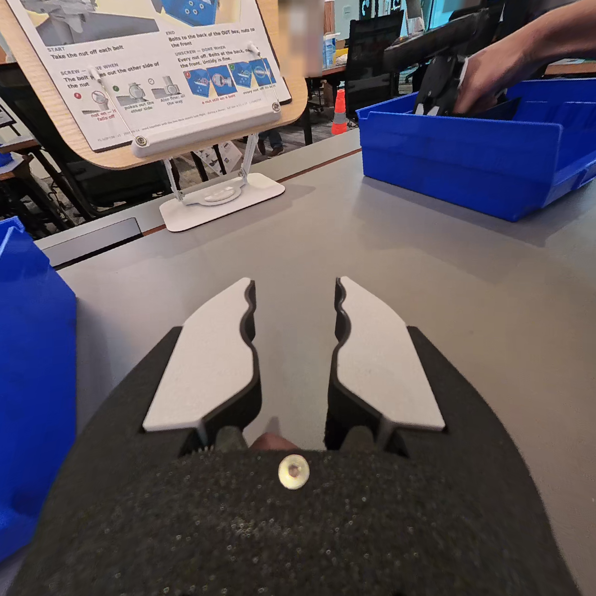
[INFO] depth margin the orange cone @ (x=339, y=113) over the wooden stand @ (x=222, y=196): 1.153 m.
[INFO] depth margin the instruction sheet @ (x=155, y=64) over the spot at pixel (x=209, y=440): 0.252 m.
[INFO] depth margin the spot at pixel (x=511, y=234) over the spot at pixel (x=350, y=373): 0.209 m.
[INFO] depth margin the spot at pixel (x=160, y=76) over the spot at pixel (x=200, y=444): 0.256 m.
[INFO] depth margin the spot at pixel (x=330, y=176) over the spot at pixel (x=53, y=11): 0.216 m.
